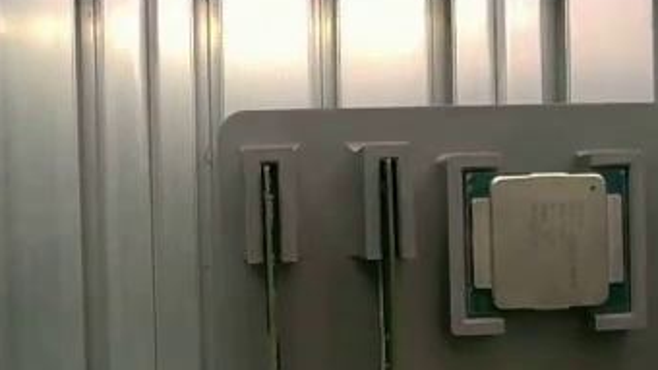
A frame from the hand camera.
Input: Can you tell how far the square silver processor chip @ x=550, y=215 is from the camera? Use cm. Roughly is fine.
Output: 24
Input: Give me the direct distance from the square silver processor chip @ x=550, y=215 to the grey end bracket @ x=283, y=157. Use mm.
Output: 87
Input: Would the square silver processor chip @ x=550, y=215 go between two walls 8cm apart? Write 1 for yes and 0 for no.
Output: 1
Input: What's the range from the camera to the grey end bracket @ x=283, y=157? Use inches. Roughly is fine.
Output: 9
